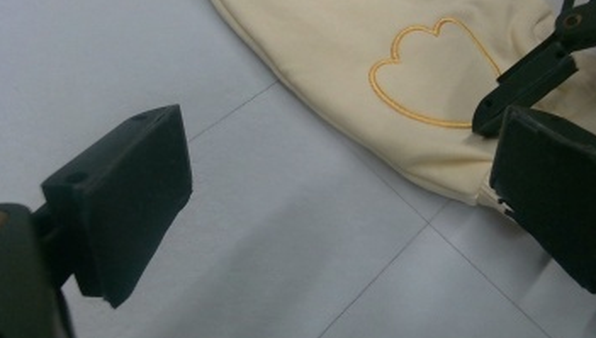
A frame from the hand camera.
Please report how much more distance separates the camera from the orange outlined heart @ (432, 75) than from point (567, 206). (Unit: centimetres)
9

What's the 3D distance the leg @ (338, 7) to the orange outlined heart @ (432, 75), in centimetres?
6

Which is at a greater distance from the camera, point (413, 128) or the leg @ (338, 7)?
leg @ (338, 7)

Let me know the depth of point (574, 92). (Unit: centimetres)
15

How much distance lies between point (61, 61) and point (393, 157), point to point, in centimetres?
16

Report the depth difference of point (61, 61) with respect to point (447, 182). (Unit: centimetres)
4

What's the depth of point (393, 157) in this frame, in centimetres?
15

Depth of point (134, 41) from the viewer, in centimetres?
18

